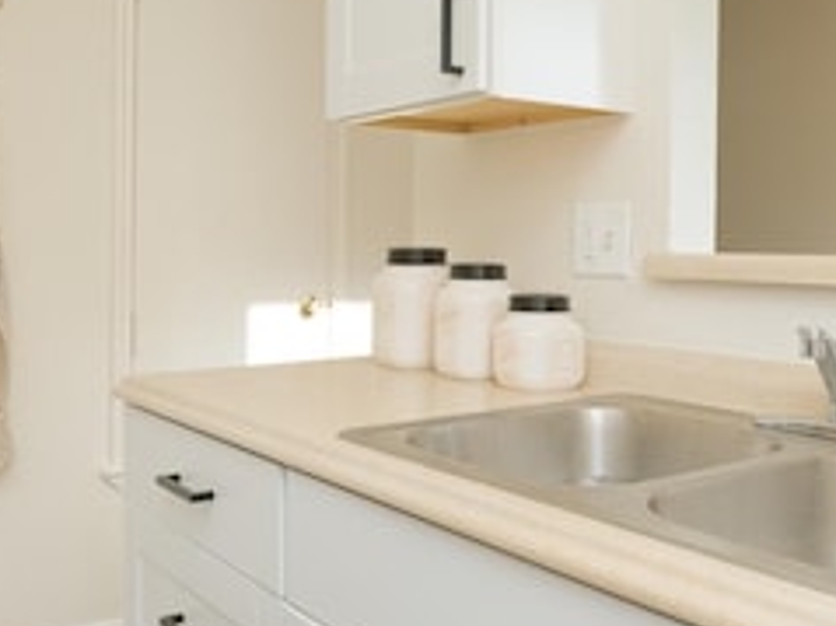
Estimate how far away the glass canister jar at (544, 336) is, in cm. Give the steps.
Edges: (539, 292), (539, 393)
Real size ≈ 16.2 cm
Size in the image = 393 - 292 = 101 px
Focal length ≈ 950 px
Depth = focal length * real size / size in the image = 950 * 16.2 / 101 = 152.4 cm
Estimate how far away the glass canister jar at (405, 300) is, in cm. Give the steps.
Edges: (416, 245), (394, 367)
Real size ≈ 23.1 cm
Size in the image = sqrt((416 - 394)^2 + (367 - 245)^2) = 124 px
Depth = focal length * real size / size in the image = 950 * 23.1 / 124 = 177.0 cm
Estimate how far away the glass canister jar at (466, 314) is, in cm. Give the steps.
Edges: (480, 262), (455, 379)
Real size ≈ 20.6 cm
Size in the image = sqrt((480 - 455)^2 + (379 - 262)^2) = 120 px
Depth = focal length * real size / size in the image = 950 * 20.6 / 120 = 163.1 cm
